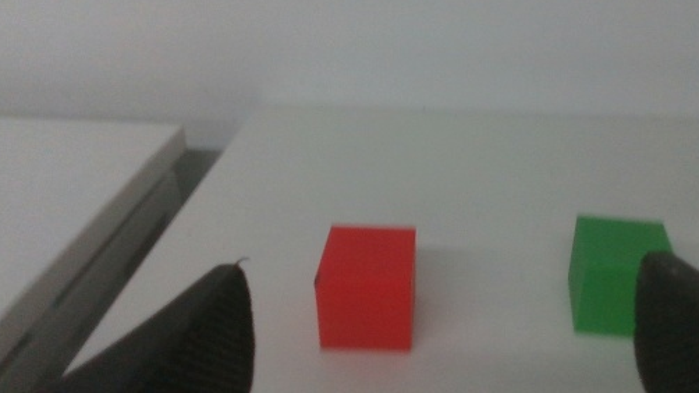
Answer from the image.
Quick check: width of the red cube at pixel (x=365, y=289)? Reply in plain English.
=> 5.4 centimeters wide.
